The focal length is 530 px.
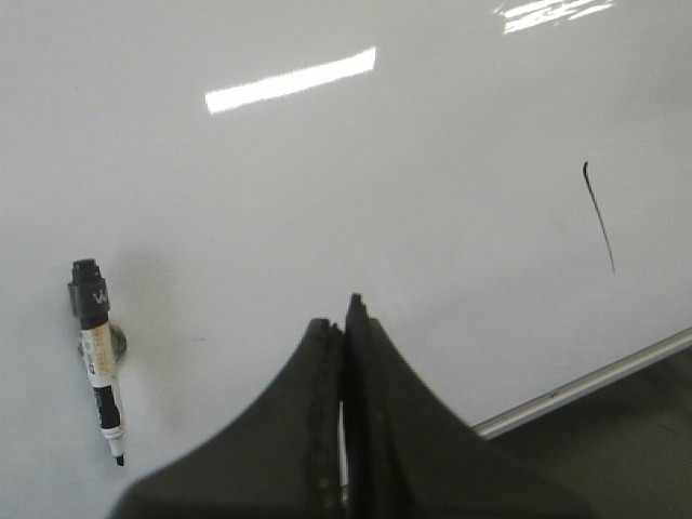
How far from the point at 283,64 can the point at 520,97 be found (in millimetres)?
184

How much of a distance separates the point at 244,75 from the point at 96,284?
166mm

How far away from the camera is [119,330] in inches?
14.13

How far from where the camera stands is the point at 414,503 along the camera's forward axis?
0.057 metres

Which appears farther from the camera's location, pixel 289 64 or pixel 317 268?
pixel 317 268

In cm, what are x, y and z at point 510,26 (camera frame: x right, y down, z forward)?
(12.3, -15.6, 40.0)

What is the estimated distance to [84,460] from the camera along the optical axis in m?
0.368

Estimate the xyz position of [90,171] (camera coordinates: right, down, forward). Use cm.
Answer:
(-16.4, -4.1, 34.2)

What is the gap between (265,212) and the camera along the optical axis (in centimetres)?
37.6

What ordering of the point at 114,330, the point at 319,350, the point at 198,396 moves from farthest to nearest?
1. the point at 198,396
2. the point at 114,330
3. the point at 319,350

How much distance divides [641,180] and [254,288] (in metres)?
0.336

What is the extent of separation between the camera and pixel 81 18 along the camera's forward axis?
1.073 ft

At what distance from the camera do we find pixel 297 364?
101mm

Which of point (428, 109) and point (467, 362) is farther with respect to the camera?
point (467, 362)

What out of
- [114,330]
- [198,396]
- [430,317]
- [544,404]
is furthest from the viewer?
[544,404]

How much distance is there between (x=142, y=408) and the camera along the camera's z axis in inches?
14.70

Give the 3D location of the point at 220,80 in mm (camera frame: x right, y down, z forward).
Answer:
(-85, -103, 355)

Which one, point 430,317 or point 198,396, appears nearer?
point 198,396

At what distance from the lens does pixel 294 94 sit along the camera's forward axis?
369 millimetres

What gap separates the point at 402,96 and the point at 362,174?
6.4 centimetres

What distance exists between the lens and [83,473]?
0.369 meters

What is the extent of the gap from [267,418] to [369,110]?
0.329 meters

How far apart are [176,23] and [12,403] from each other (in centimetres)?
26.9
